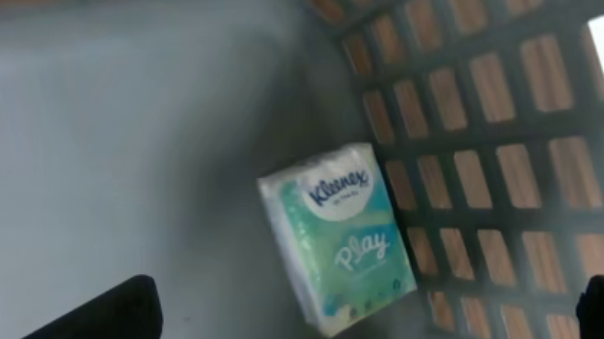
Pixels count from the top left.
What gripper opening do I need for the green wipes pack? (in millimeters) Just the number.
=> 53
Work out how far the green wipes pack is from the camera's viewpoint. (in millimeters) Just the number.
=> 202
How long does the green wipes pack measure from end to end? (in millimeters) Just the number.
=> 74
